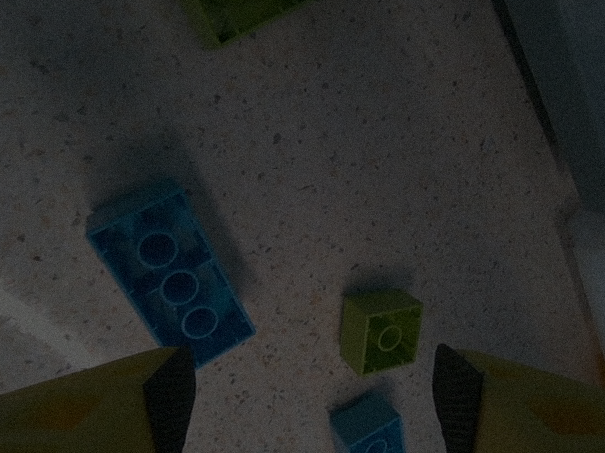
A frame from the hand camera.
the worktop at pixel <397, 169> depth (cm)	19.8
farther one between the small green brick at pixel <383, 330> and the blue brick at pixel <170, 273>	small green brick
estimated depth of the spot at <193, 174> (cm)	15.9
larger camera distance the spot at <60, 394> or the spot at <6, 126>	spot at <6, 126>
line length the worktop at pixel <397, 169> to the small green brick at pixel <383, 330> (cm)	7.3
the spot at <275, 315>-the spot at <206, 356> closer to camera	spot at <206, 356>
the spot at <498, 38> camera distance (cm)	20.0
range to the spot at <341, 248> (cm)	19.7
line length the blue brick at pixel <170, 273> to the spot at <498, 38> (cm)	18.2
